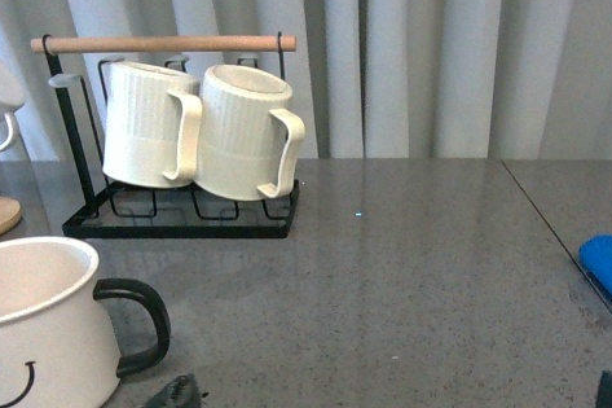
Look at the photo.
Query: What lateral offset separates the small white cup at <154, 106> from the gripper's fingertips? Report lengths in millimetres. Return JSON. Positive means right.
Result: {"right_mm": -167}
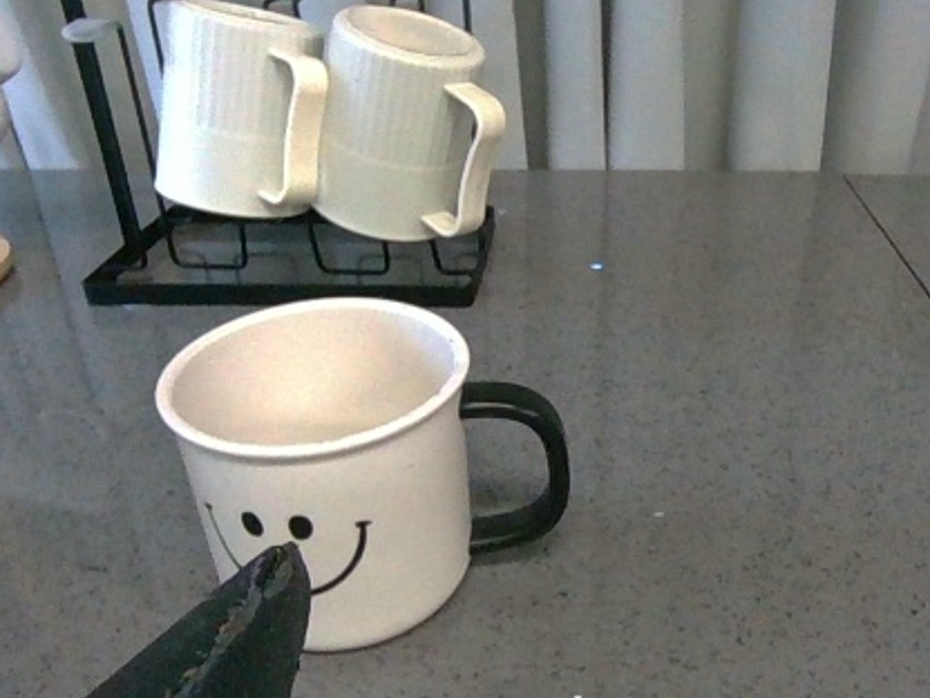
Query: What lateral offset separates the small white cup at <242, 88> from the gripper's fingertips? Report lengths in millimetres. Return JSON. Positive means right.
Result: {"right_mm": -169}
